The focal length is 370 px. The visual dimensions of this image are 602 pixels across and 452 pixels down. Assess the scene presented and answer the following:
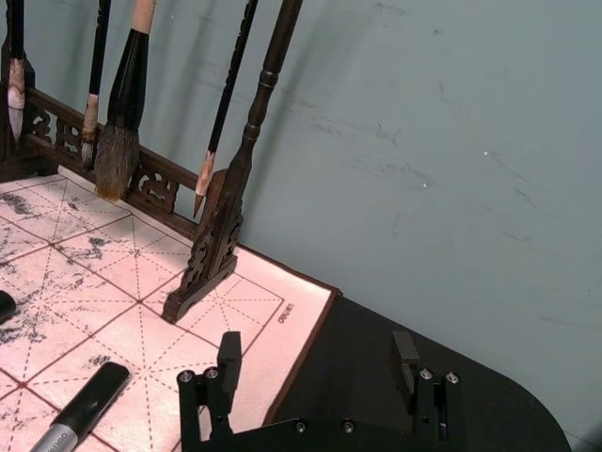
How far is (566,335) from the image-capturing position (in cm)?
38.6

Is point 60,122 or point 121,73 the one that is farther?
point 60,122

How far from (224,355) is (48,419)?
148 mm

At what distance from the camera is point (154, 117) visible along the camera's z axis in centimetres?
43.2

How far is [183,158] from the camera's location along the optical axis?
1.442ft

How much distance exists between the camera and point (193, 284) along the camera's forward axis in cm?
31.8

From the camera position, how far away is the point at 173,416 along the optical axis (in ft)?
0.787

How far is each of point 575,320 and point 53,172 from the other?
595 mm

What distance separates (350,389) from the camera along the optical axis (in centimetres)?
31.1

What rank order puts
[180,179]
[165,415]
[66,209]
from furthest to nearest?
[66,209] > [180,179] > [165,415]

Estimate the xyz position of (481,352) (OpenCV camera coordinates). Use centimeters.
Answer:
(20.6, 14.3, 41.5)

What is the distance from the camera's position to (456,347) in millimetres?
420

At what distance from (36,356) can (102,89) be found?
327mm

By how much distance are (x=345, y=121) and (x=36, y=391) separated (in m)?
0.331

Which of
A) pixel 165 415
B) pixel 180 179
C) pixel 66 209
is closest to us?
pixel 165 415

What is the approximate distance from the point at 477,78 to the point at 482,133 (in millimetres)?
50

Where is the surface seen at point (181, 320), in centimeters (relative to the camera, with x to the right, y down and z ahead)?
(-9.9, 8.0, 31.1)

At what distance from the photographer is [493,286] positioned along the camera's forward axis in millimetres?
391

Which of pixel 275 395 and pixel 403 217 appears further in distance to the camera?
pixel 403 217

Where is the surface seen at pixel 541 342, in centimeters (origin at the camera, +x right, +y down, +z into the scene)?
(26.1, 12.5, 39.5)

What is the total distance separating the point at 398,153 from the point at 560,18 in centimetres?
16.7

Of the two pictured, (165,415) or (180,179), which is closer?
(165,415)

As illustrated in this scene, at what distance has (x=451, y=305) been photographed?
409 mm
